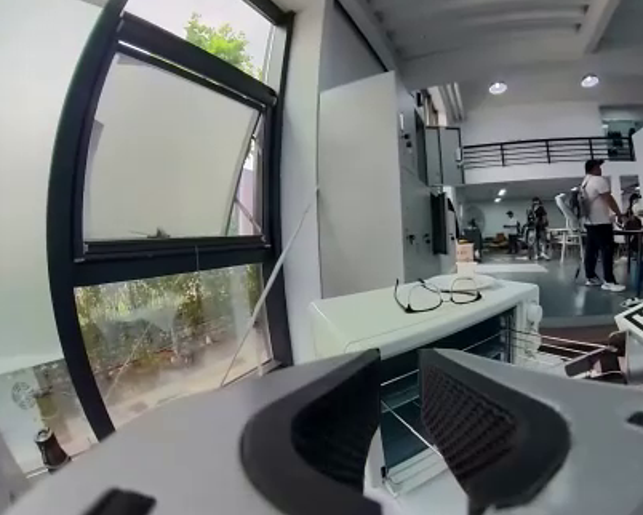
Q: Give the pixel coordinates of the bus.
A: bus not visible
Q: distance from camera to the spot at pixel 319,23? In inches, please. Leave out the unit.
A: 42.5
Q: Can the camera see the oven right now? Yes or no?
A: yes
